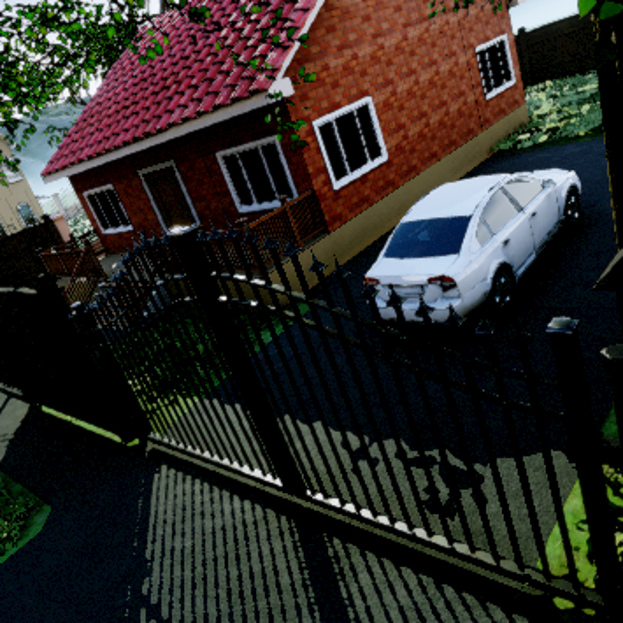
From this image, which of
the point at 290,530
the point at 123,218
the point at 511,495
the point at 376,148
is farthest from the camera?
the point at 123,218

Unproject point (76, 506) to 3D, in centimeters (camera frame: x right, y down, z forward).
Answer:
(-298, 245, 704)

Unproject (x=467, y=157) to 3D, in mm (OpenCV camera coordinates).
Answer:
(4159, -4143, 15078)

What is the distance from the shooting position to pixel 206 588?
5.09 metres

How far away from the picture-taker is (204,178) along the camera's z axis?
42.9 ft

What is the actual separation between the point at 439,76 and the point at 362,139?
3631 millimetres

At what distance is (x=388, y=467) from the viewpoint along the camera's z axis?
4.40 m

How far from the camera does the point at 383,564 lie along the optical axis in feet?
15.4

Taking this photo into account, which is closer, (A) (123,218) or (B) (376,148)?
(B) (376,148)

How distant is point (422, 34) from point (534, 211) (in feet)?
24.4

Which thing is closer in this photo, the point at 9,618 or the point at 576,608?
the point at 576,608

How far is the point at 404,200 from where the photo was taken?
517 inches

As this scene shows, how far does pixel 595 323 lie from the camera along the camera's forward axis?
6.61 m

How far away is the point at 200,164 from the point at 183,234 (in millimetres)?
8921

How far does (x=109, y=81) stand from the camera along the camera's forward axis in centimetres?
1760

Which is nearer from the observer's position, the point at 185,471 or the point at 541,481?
the point at 541,481

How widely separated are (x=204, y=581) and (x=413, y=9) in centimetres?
1288

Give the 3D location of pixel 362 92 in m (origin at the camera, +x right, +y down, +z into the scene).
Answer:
(1.07, -4.67, 11.94)

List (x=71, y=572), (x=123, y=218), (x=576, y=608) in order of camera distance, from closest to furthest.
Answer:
(x=576, y=608)
(x=71, y=572)
(x=123, y=218)

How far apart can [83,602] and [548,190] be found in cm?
807

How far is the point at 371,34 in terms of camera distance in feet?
39.7

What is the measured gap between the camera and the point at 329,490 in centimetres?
570

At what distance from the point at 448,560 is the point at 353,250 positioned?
8.09 m
